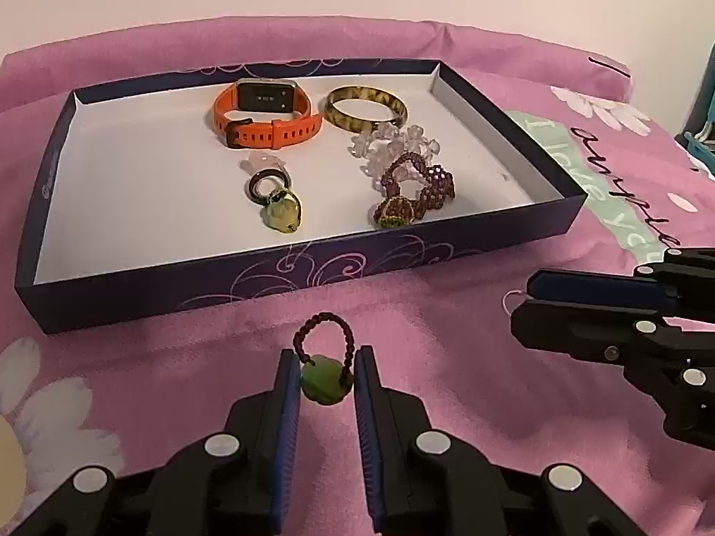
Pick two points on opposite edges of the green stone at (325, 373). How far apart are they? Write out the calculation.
Physical size ≈ 1.5 cm
Edge pixels: (325, 356), (325, 405)
Size in the image = 405 - 356 = 49 px
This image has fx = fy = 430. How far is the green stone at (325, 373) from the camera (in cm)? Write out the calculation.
Distance from the camera = focal length × physical size / size in the image = 430 × 1.5 / 49 = 13.2 cm
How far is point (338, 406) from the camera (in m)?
0.16
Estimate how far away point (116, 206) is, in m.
0.21
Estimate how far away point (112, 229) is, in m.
0.20
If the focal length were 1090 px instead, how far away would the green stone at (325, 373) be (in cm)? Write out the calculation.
Distance from the camera = focal length × physical size / size in the image = 1090 × 1.5 / 49 = 33.4 cm
